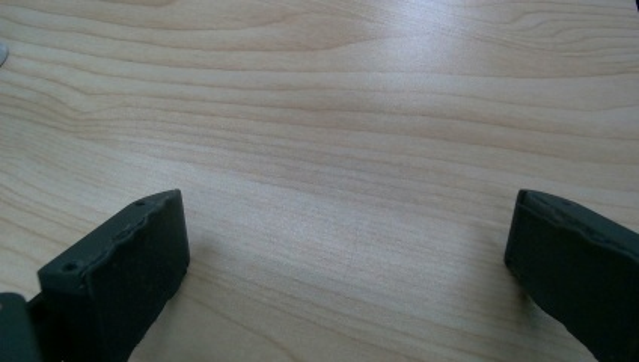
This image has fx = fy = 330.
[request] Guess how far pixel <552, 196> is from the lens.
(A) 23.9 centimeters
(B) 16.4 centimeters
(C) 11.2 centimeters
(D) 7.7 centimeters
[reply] D
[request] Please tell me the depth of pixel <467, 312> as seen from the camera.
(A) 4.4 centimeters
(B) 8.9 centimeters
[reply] B
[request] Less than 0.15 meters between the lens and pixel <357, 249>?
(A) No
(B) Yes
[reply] B
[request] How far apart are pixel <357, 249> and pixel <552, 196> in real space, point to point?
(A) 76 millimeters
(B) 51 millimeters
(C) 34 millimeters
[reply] B
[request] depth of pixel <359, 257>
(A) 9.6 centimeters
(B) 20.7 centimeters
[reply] A
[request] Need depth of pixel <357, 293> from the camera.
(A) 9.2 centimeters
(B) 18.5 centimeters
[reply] A
